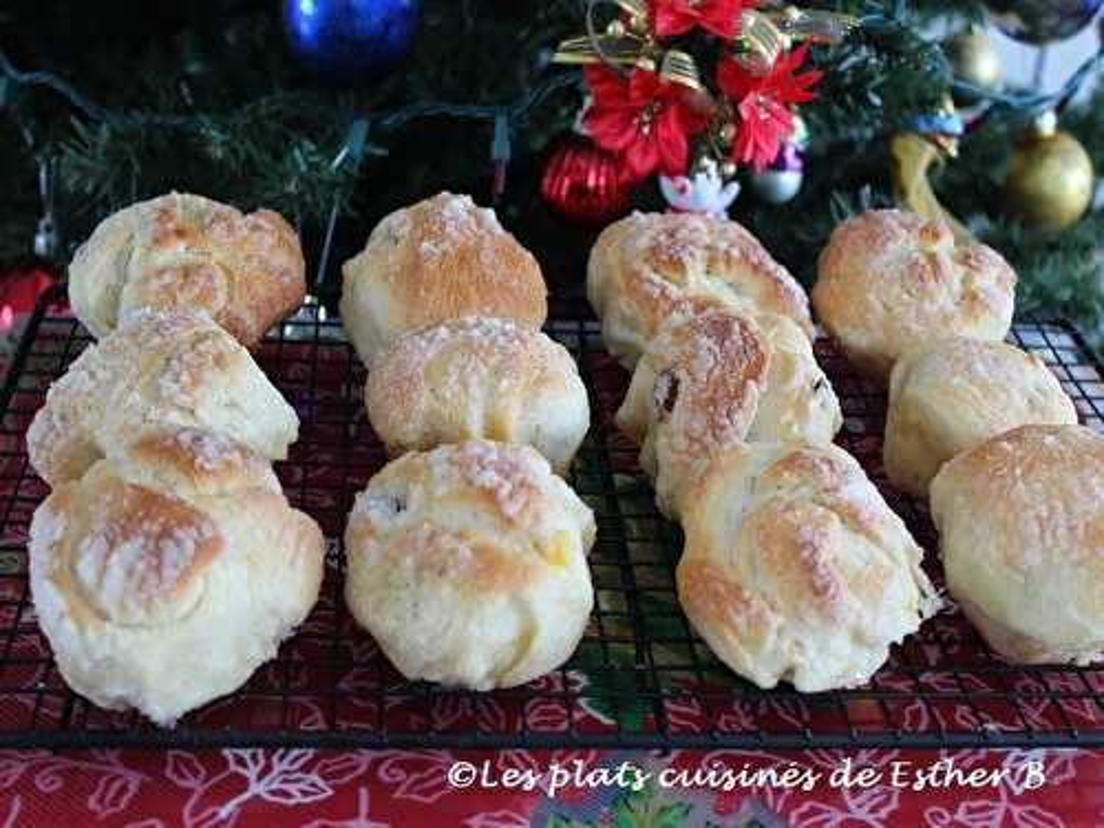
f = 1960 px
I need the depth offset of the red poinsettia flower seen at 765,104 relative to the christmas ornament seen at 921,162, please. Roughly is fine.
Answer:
roughly -14 cm
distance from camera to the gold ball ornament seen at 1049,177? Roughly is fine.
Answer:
roughly 98 cm
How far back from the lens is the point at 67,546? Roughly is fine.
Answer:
roughly 64 cm
